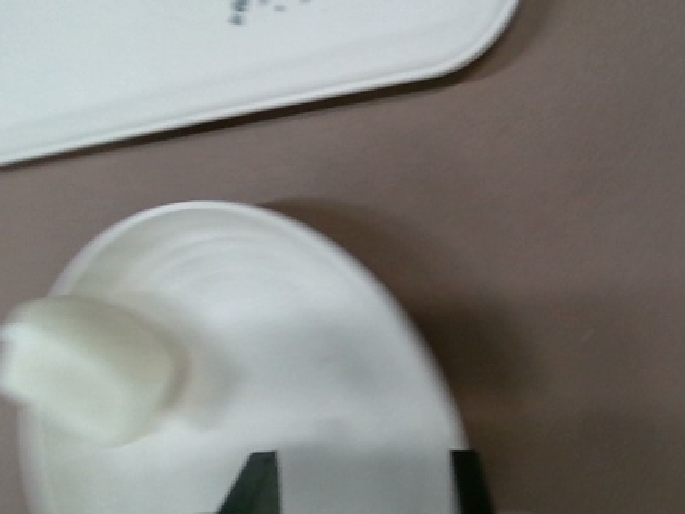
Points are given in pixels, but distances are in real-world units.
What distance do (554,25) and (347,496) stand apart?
0.576ft

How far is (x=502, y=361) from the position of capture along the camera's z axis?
199 mm

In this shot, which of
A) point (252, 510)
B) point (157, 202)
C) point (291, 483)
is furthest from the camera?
point (157, 202)

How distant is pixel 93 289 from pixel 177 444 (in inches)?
2.82

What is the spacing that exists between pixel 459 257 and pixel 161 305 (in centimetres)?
12.1

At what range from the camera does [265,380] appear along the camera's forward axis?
0.234 metres

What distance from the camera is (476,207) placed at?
0.200 metres

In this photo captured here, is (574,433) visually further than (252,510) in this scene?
Yes

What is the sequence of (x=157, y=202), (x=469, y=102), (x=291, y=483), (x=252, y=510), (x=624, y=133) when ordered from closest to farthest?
(x=252, y=510), (x=624, y=133), (x=469, y=102), (x=291, y=483), (x=157, y=202)

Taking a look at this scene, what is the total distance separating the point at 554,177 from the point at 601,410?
7.6cm

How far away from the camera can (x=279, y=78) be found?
0.225 metres

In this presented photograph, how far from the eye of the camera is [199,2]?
24.1 centimetres

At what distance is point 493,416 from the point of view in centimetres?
20.1

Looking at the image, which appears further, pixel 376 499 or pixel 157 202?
pixel 157 202

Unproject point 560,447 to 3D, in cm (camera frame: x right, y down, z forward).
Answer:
(7.1, 6.3, 19.1)

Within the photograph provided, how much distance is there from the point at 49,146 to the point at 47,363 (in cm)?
10.9

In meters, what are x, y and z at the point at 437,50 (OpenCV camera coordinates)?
(0.031, -0.068, 0.198)

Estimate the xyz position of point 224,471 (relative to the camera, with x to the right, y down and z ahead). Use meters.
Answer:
(-0.047, 0.086, 0.246)

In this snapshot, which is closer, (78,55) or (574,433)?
(574,433)

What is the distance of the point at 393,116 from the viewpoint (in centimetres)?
21.2

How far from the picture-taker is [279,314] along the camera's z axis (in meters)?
0.228

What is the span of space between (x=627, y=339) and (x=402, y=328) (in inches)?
2.85

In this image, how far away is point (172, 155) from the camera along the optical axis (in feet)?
0.847
